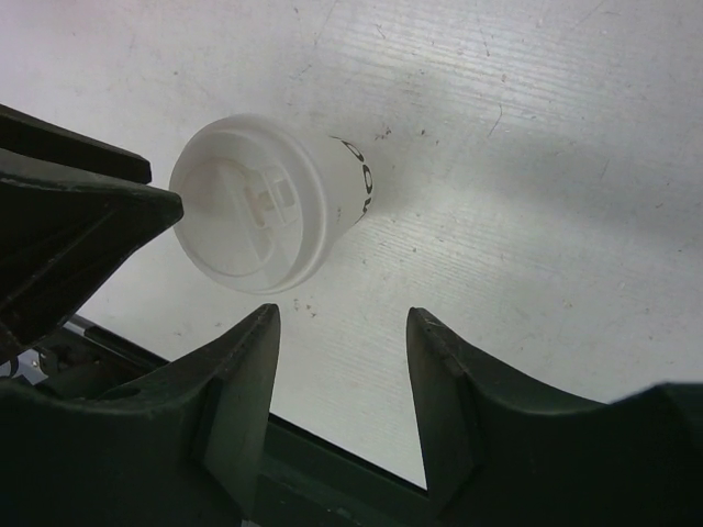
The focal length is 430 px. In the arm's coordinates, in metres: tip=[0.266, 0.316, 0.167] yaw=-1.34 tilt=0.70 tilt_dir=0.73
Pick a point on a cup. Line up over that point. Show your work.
Cup: at (271, 192)
Spot straight below the gripper: (433, 230)
Offset right in the picture ≈ -0.050 m
Offset up in the picture ≈ 0.035 m
Picture right, in the arm's axes = (cos(yaw), sin(yaw)) = (cos(-1.34), sin(-1.34)) = (0.229, -0.973)
Picture up, in the arm's axes = (-sin(yaw), cos(yaw)) = (0.973, 0.229)
Move = offset right × picture right + offset up × picture up = -0.050 × (0.229, -0.973) + 0.035 × (0.973, 0.229) = (0.023, 0.057) m
Target = tip + move = (0.266, 0.316) + (0.023, 0.057) = (0.289, 0.373) m
Distance to move = √(0.023² + 0.057²) = 0.061 m
Lined up before the move (within 0.02 m)? 0.061 ≥ 0.02, so no
